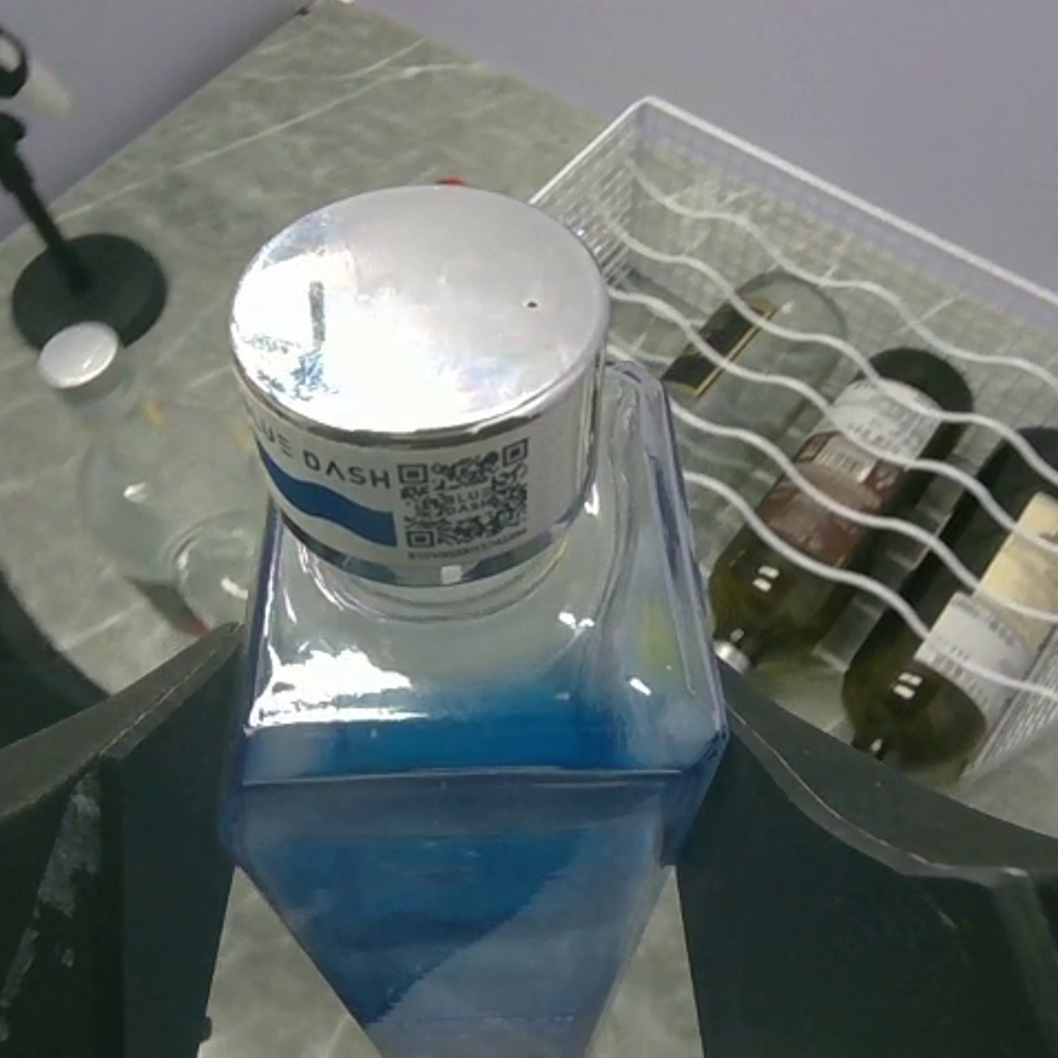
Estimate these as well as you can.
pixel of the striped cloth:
Not visible.
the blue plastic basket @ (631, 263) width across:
Not in frame.
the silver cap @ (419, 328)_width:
3.0 cm.
